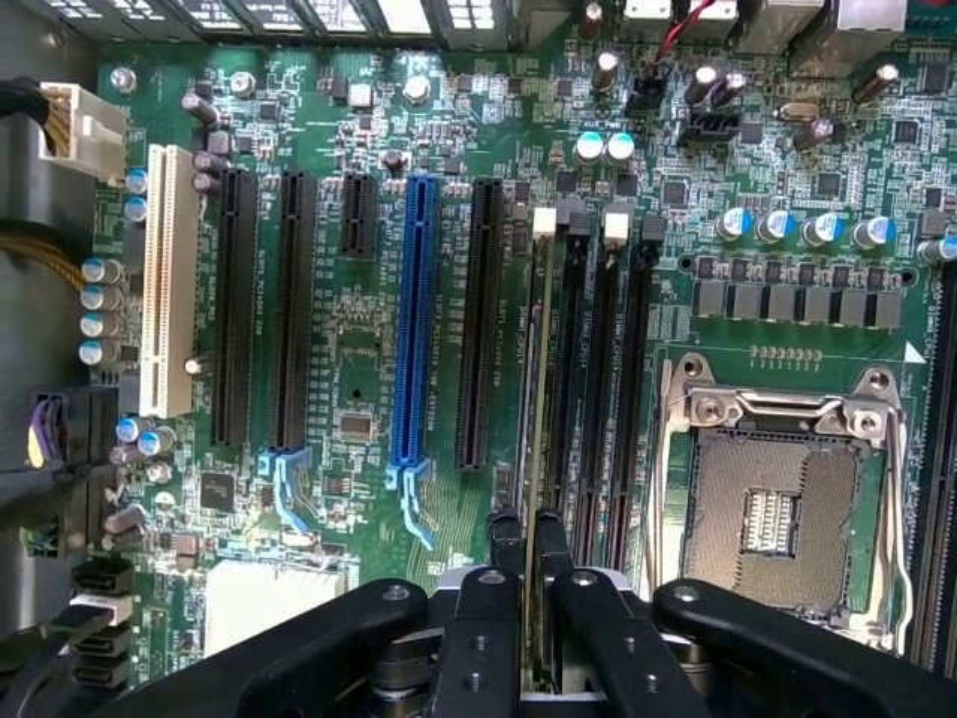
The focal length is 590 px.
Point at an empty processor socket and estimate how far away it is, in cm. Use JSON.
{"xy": [778, 509], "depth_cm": 18.4}
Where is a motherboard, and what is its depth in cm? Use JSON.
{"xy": [359, 373], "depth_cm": 19.5}
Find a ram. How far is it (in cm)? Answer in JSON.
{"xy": [536, 373], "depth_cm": 18.8}
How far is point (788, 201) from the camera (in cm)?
18.0
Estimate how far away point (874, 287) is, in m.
0.178
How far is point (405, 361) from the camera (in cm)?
18.6
